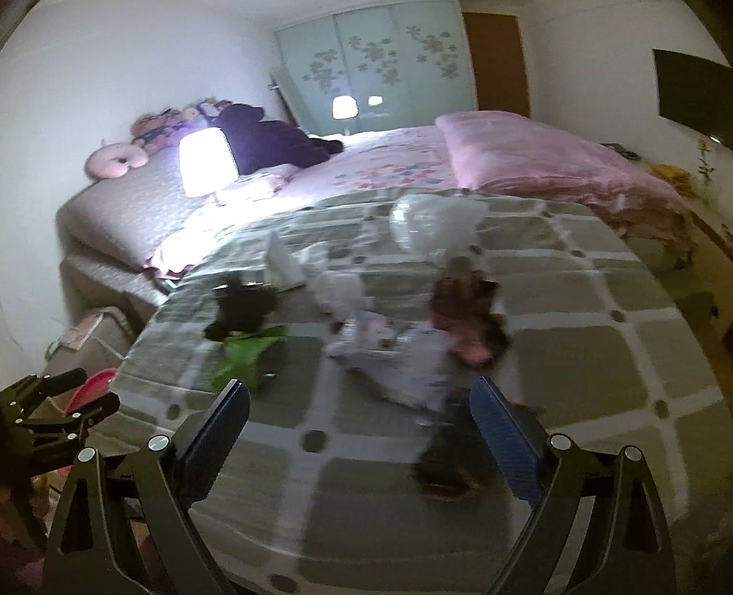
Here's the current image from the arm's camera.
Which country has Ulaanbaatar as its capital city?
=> Mongolia
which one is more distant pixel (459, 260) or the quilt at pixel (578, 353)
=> pixel (459, 260)
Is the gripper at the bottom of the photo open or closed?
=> It is open.
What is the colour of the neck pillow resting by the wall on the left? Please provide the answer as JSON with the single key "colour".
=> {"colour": "pink"}
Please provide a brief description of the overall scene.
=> The photo shows a bedroom in which a surface covered with a checked cloth holds several crumpled items, including clear and white plastic and something green. Behind it are a bed with pink bedding, plush toys and illuminated lamps. A wardrobe with a floral pattern stands at the back, and a dark screen is mounted on the right-hand wall.
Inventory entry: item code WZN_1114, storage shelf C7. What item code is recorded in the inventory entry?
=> WZN_1114
